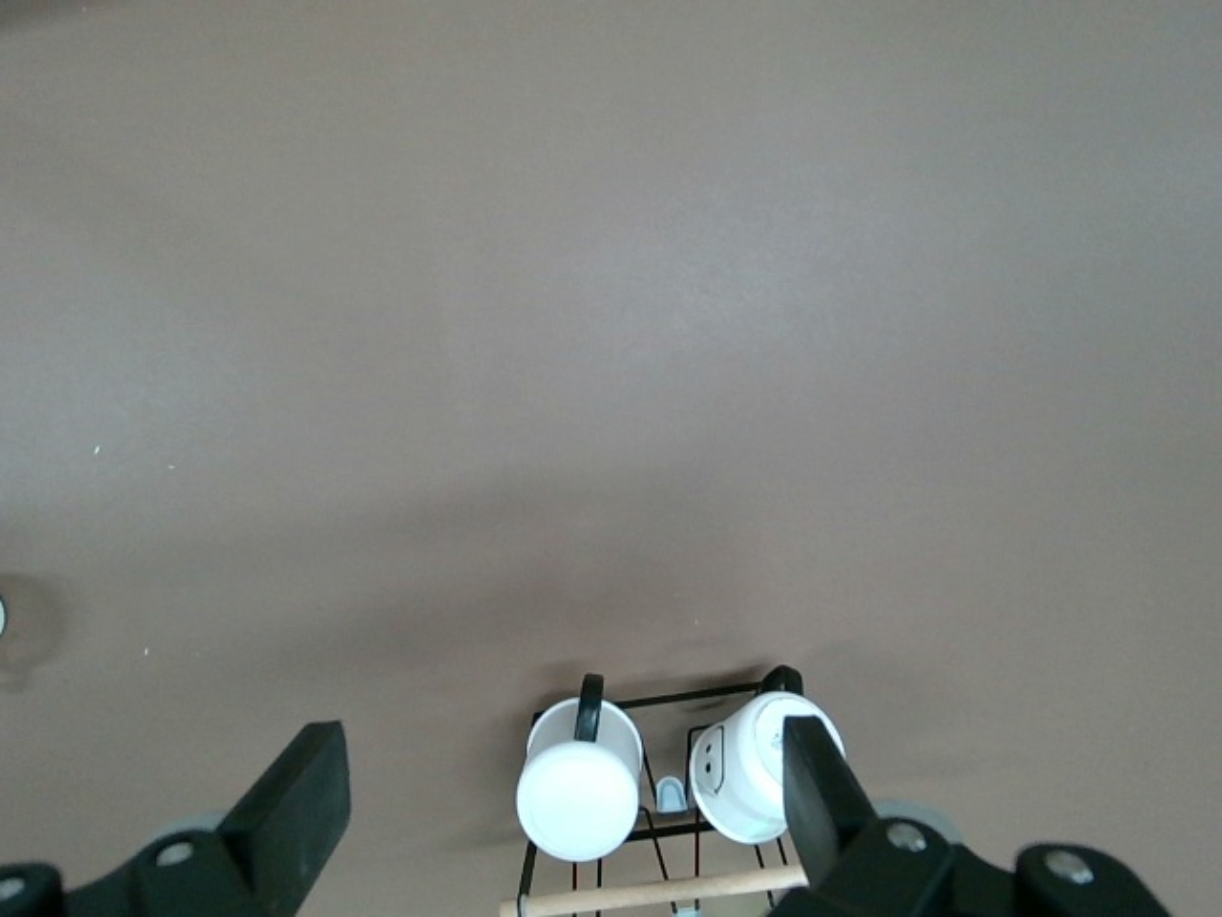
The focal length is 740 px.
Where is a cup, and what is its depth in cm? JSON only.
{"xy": [579, 784], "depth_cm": 52.0}
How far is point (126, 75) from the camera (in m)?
0.59
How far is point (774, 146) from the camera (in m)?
0.60
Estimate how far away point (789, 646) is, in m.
0.66
